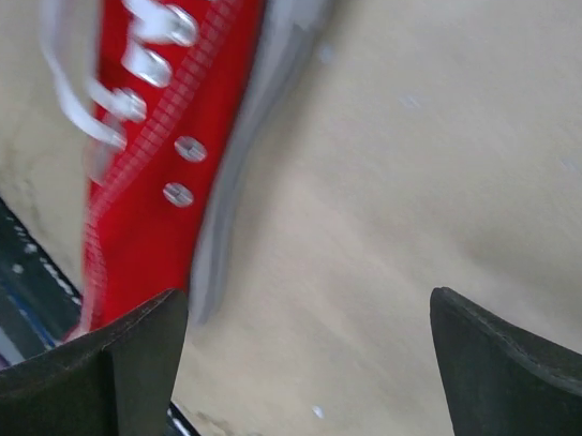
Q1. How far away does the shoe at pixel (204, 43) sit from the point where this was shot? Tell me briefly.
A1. 14.7 centimetres or so.

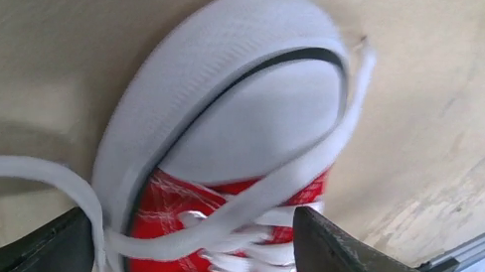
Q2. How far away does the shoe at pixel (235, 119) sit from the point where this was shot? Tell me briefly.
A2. 13.0 centimetres or so.

